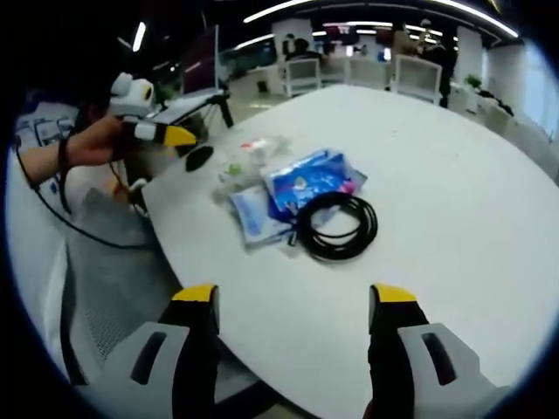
Question: Need depth of pixel (236, 336) from the camera. A rough figure will do.
Answer: Looks like 165 mm.

Question: I'd like the distance from the camera to pixel (407, 137). A rough figure will do.
Answer: It's roughly 400 mm from the lens.

Question: Tell me how far into the scene pixel (276, 277) sits, measured from the camera. A rough figure will do.
Answer: Estimated at 215 mm.

Question: Tell me how far into the scene pixel (238, 138) sits, measured from the camera. A rough figure will do.
Answer: Estimated at 521 mm.

Question: Give the 3D distance separating pixel (236, 336) and pixel (407, 137). A rough figure will do.
Answer: Looks like 559 mm.

Question: Does pixel (294, 60) lie farther from the camera than pixel (365, 97)? Answer yes or no.
Answer: Yes

